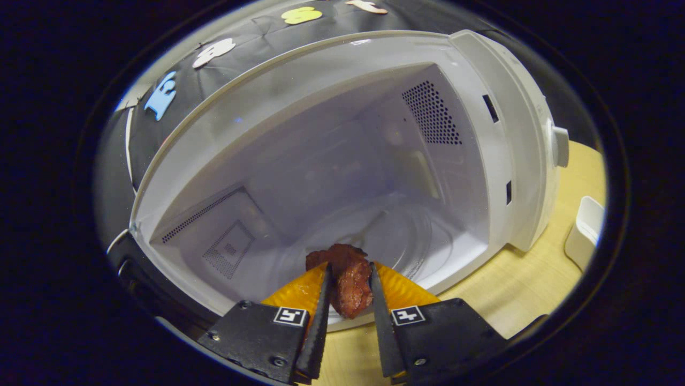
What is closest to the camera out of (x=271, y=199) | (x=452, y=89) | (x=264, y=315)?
(x=264, y=315)

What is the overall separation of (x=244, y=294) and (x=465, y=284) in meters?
0.255

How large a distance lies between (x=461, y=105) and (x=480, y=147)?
0.124 feet

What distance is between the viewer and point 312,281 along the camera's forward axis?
0.339 ft

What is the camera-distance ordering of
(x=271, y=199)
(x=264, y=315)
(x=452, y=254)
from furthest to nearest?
(x=271, y=199), (x=452, y=254), (x=264, y=315)

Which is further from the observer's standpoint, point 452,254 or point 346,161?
point 346,161

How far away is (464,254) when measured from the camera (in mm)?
134

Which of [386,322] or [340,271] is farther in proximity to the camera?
[340,271]

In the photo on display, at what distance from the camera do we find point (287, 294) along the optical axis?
0.083 metres

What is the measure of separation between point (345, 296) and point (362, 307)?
16 millimetres

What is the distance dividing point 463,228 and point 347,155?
274 mm

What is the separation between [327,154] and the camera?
0.346m

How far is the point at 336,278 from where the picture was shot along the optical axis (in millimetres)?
115

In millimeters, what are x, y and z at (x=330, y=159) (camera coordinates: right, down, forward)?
(-30, -90, 351)

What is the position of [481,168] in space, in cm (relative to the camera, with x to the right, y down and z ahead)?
(10.9, -2.6, 10.2)

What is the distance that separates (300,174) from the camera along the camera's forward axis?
0.348 metres

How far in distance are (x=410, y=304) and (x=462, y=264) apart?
100 mm

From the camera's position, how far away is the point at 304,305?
0.074m

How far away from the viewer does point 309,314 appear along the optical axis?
0.205 feet

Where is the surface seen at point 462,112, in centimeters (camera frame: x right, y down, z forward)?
(8.5, -6.9, 8.6)

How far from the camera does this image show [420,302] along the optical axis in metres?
0.068

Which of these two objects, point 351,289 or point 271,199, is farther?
point 271,199

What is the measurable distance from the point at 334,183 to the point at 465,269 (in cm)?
30.8
